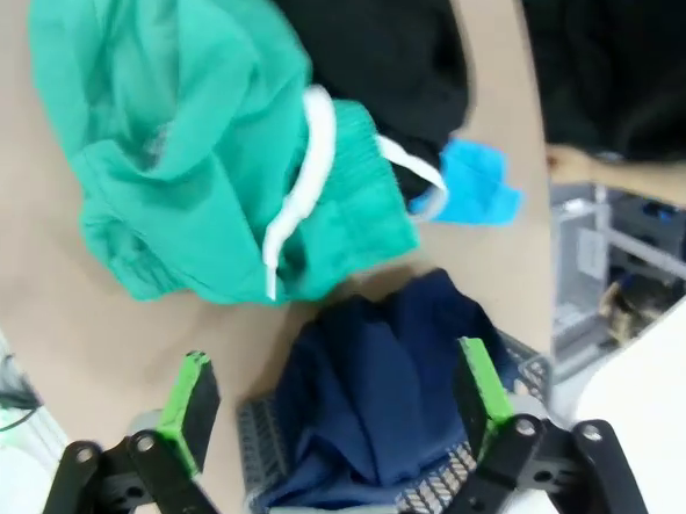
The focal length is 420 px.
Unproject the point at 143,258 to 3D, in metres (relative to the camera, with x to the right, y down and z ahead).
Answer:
(-0.146, 0.001, 0.286)

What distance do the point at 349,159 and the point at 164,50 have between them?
0.397 feet

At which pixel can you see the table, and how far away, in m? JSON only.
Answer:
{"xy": [22, 325], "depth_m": 0.303}

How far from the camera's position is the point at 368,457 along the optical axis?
26.4 centimetres

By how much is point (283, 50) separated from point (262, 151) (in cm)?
5.3

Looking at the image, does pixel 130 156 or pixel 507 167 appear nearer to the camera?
pixel 130 156

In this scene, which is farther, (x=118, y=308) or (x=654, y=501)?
(x=654, y=501)

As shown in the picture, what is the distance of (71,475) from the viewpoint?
0.246 feet

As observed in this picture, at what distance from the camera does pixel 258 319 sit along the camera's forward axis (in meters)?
0.371

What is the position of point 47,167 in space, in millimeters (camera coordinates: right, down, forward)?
(-243, -74, 282)

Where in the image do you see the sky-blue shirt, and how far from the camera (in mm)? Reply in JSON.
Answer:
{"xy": [481, 185], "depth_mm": 380}

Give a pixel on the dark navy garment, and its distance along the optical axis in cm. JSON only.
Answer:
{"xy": [381, 371], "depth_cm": 27.7}

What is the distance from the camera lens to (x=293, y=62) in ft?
0.629

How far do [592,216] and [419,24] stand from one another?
5.643ft

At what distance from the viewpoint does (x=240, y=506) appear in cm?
42.8

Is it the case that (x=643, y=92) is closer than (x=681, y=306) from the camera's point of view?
Yes

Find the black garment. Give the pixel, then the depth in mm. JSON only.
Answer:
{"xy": [369, 36], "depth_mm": 210}

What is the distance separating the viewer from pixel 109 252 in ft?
0.924

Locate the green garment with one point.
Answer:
[171,127]

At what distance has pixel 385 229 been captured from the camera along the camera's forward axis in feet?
0.845

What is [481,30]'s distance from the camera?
14.47 inches

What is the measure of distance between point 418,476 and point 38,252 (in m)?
0.361
